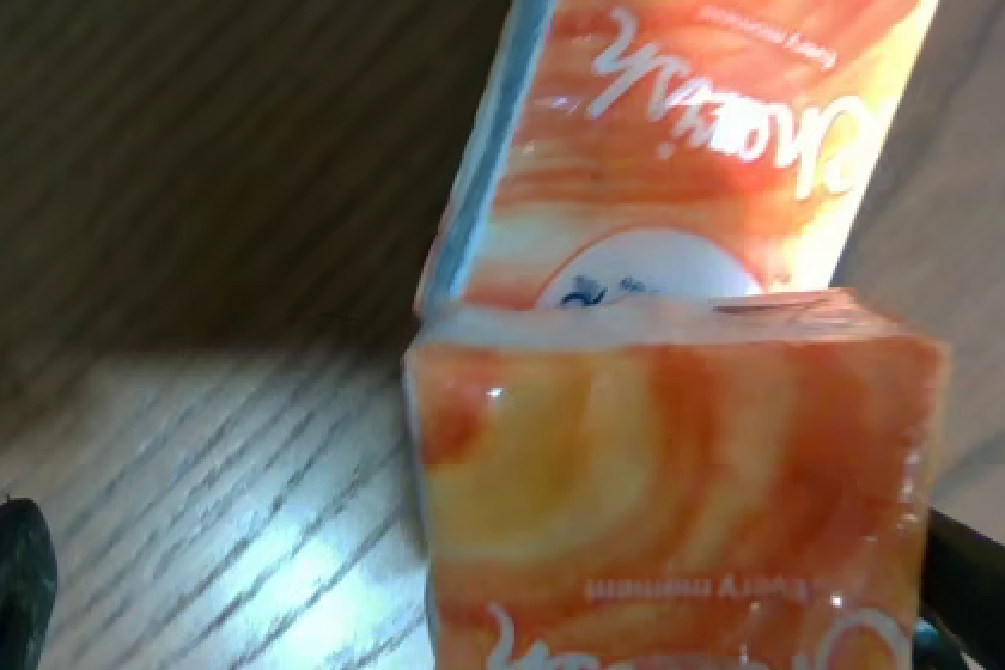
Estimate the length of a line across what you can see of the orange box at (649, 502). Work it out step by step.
Physical size ~ 4.8 cm
Edges: (425, 504), (928, 500)
Size in the image = sqrt((928 - 425)**2 + (504 - 500)**2) = 503 px
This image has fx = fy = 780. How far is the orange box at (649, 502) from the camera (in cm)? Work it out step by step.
Depth = focal length * physical size / size in the image = 780 * 4.8 / 503 = 7.4 cm
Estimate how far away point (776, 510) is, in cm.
7.4
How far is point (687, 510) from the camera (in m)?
0.074
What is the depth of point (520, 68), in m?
0.097
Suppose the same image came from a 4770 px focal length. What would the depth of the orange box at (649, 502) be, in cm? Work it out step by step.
Depth = focal length * physical size / size in the image = 4770 * 4.8 / 503 = 45.5 cm
